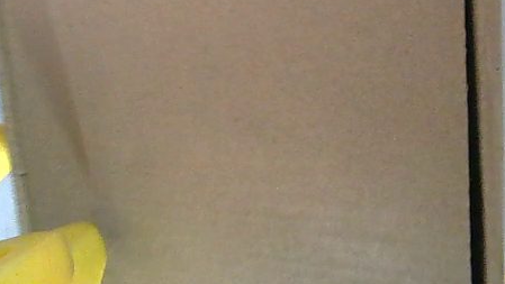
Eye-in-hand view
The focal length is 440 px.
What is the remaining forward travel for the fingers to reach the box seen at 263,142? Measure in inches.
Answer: 0.9 inches
